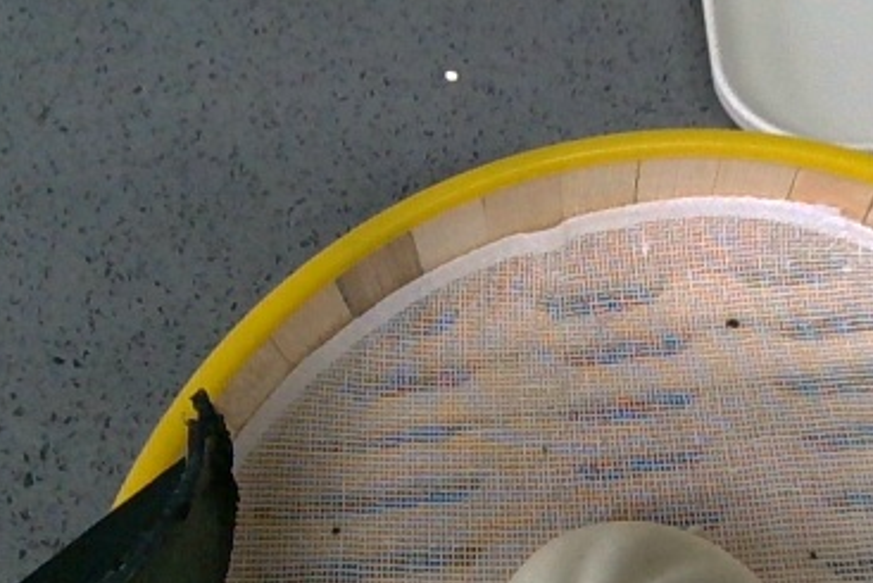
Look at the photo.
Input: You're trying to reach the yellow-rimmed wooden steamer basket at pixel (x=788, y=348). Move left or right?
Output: right
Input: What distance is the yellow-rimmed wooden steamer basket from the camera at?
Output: 22.2 centimetres
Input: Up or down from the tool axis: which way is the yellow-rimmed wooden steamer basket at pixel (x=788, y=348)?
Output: down
